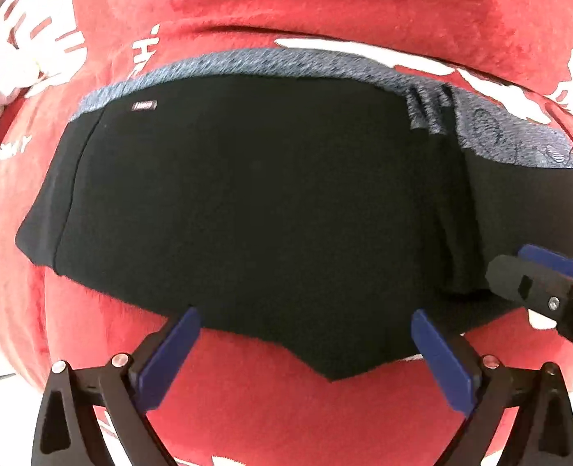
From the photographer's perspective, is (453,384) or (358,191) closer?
(453,384)

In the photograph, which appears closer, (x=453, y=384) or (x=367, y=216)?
(x=453, y=384)

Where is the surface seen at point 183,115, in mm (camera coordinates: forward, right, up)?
(150, -71, 79)

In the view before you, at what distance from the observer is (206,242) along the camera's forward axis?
0.140 metres

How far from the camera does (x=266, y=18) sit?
175 millimetres

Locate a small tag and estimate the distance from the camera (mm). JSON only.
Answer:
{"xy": [145, 105], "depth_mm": 155}

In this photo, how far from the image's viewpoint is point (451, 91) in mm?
139

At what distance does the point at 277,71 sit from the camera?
0.149m

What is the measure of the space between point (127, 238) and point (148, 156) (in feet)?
0.184

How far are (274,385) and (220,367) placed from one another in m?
0.034

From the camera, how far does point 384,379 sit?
12.9 cm

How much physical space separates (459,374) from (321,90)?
6.69 inches

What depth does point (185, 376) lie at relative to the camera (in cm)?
13.5

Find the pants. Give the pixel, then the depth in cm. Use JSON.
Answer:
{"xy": [261, 207], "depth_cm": 14.1}

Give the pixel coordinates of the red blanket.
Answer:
(302, 6)

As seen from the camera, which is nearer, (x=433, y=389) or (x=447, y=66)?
(x=433, y=389)

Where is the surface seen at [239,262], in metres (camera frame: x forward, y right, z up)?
(0.137, -0.026, -0.016)

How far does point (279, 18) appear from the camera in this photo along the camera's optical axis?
0.174 meters

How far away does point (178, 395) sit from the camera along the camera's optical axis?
0.435ft

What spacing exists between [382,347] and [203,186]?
14.0cm
